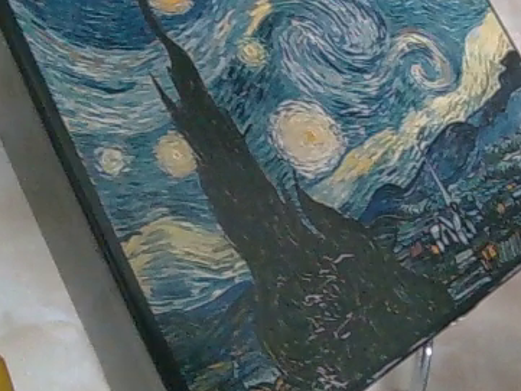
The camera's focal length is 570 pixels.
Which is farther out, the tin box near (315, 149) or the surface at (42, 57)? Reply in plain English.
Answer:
The tin box near (315, 149), it's more distant.
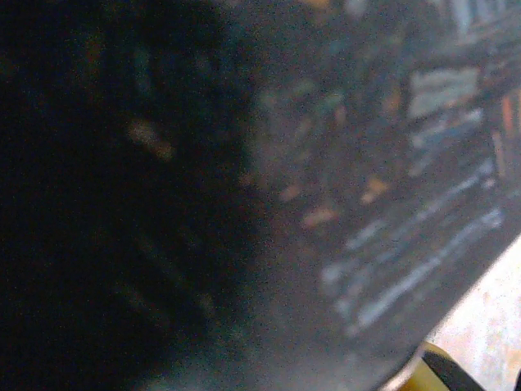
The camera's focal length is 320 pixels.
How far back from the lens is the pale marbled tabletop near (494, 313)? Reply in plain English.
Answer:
Depth: 24.7 cm.
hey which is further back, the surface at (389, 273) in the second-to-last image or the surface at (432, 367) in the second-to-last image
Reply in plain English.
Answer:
It would be the surface at (432, 367) in the second-to-last image.
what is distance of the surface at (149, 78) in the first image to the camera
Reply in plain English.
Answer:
That's 19.6 cm.
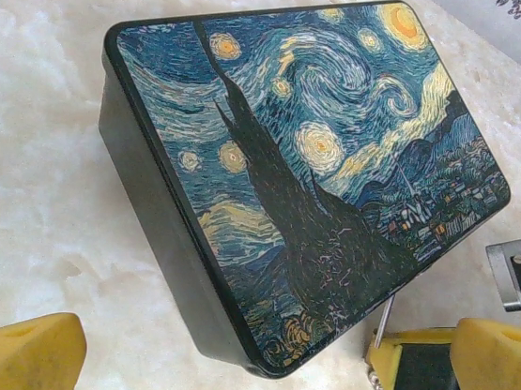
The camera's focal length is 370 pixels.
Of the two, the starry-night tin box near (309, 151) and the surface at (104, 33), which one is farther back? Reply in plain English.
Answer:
Farther: the surface at (104, 33)
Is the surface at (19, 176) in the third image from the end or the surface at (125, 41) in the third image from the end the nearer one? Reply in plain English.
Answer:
The nearer one is the surface at (125, 41) in the third image from the end.
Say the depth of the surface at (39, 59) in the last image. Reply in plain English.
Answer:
I'd estimate 23.7 cm.
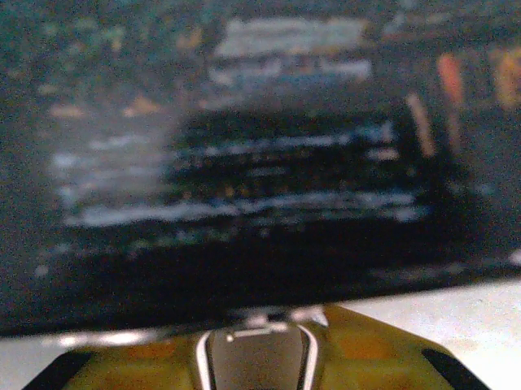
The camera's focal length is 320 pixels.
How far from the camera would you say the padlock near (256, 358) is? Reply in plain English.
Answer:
Somewhere near 10.0 cm.
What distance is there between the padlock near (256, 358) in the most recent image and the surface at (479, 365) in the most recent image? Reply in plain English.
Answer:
roughly 7.0 cm
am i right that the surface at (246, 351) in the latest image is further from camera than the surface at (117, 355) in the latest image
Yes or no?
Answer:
yes
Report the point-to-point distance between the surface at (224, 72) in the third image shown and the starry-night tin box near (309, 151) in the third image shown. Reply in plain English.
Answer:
Looks like 6.0 cm.
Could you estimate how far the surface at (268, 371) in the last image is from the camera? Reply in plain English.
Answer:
About 9.9 cm from the camera.
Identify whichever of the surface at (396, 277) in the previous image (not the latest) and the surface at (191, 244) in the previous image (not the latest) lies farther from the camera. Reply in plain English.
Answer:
The farther one is the surface at (396, 277) in the previous image (not the latest).
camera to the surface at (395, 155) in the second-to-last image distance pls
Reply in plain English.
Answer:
Around 23.0 cm.
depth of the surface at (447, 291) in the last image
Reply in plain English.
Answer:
Approximately 10.4 cm.
